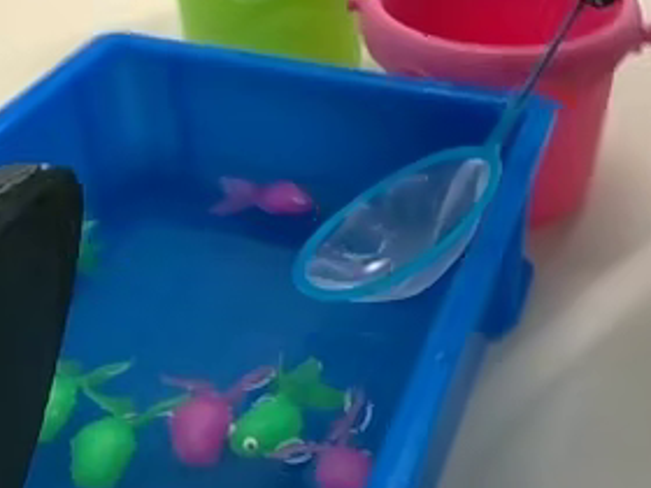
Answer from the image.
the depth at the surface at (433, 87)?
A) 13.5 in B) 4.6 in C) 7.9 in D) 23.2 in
A

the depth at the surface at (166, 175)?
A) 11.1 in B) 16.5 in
B

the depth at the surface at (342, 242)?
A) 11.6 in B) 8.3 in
A

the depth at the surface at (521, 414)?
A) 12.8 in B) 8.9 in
A

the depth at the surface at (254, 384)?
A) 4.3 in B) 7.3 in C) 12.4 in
C

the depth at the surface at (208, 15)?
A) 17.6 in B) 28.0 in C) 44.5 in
A

